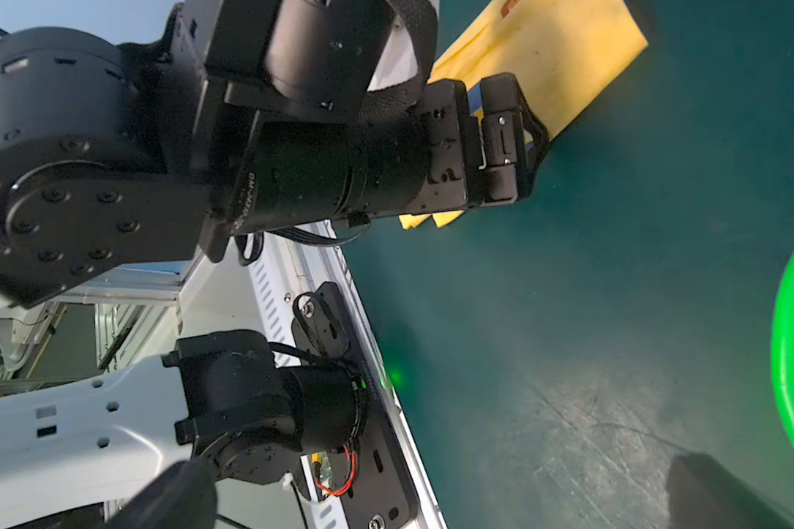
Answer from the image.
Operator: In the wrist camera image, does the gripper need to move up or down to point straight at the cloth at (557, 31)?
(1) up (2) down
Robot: (1) up
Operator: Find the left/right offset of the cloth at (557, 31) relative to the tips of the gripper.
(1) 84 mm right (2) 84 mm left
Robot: (1) 84 mm right
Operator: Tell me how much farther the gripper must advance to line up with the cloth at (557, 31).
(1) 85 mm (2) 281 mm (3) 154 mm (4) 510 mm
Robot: (2) 281 mm
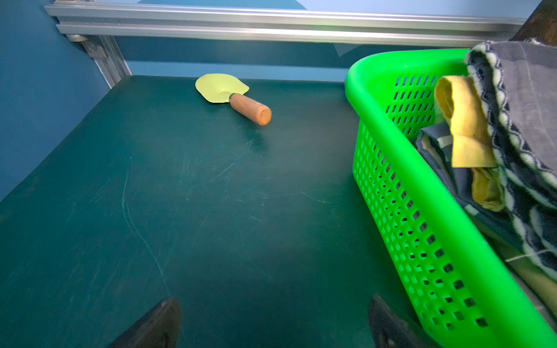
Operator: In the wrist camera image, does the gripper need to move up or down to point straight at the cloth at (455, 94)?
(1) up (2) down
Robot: (1) up
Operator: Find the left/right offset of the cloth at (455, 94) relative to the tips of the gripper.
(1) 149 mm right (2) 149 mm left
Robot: (1) 149 mm right
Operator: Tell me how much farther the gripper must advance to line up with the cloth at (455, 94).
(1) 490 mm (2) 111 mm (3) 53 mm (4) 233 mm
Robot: (2) 111 mm
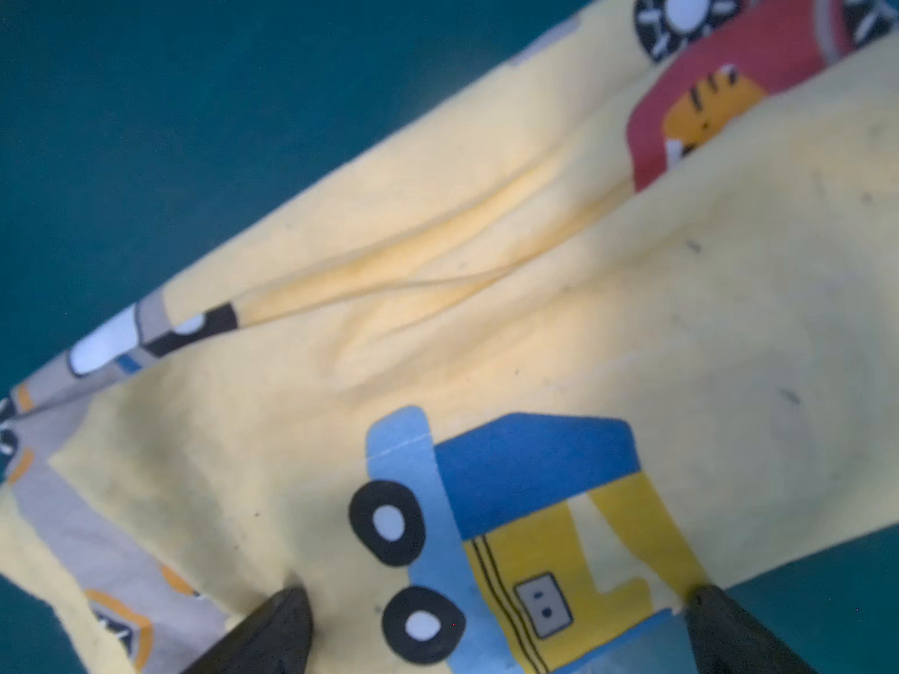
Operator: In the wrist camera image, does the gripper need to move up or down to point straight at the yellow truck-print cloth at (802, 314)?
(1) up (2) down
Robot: (1) up
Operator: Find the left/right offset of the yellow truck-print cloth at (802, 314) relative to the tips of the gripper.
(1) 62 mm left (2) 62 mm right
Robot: (2) 62 mm right
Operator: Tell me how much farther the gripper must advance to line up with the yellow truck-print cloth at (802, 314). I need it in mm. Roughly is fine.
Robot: 14 mm
